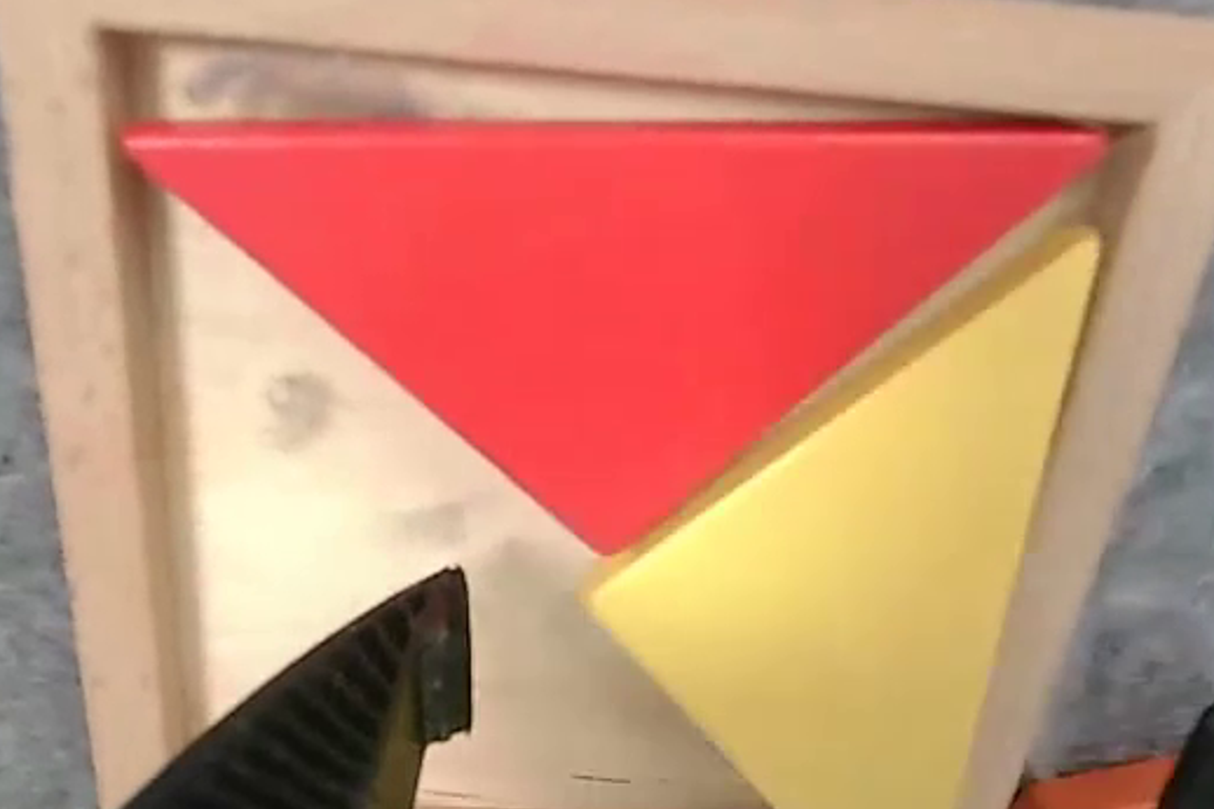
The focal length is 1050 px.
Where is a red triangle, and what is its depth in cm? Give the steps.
Pixel: (605, 303)
Endpoints: (615, 124), (616, 550)
Span in the image = √((616 - 615)² + (550 - 124)²) = 426 px
True span ≈ 5.1 cm
Depth = focal length · true span / span in the image = 1050 · 5.1 / 426 = 12.6 cm
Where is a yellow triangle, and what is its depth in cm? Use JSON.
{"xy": [877, 585], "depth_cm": 13.0}
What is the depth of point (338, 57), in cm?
10.8
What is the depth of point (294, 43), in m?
0.105
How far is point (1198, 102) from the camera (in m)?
0.109
